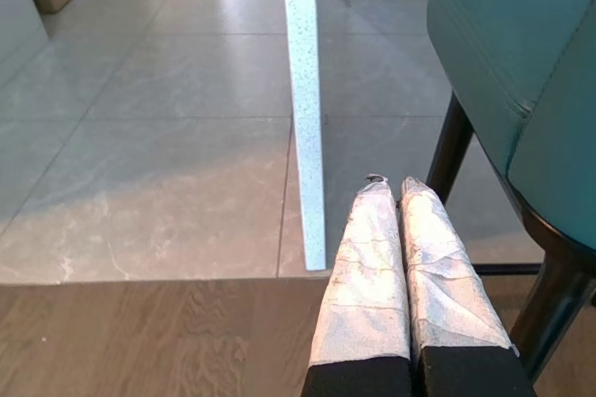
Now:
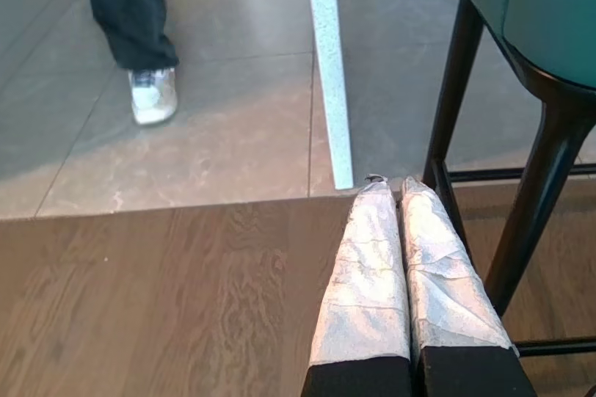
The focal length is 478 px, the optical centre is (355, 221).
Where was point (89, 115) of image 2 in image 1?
[47, 169]
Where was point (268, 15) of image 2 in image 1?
[248, 74]
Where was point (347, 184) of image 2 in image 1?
[319, 266]
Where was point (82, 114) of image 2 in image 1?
[39, 168]
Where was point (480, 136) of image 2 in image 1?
[459, 219]
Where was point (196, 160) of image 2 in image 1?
[158, 227]
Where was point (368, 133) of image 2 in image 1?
[344, 209]
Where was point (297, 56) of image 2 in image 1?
[275, 120]
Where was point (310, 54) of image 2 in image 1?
[289, 119]
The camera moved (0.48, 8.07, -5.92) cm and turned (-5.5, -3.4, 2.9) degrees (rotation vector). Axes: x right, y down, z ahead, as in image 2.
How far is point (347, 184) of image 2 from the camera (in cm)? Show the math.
Match in image 1: (319, 266)
Lens distortion: small
With the camera's turn undone = (319, 266) rotated by (5.5, 3.4, -2.9) degrees = (349, 221)
Disparity in y = 221 - 184 = 37 px
Pixels from centre = 221 - 221 = 0 px
Depth = (focal length × move down - pixels from centre × move ahead) / disparity = (478 × 8.07 - 0 × (-5.92)) / 37 = (3857.46 - 0) / 37 = 3857.46 / 37 = 104.3 cm
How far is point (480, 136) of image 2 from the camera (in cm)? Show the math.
Match in image 1: (459, 219)
Lens distortion: small
With the camera's turn undone = (459, 219) rotated by (5.5, 3.4, -2.9) degrees = (488, 166)
Disparity in y = 166 - 136 = 30 px
Pixels from centre = 166 - 221 = -55 px
Depth = (focal length × move down - pixels from centre × move ahead) / disparity = (478 × 8.07 - (-55) × (-5.92)) / 30 = (3857.46 - 325.6) / 30 = 3531.86 / 30 = 117.7 cm
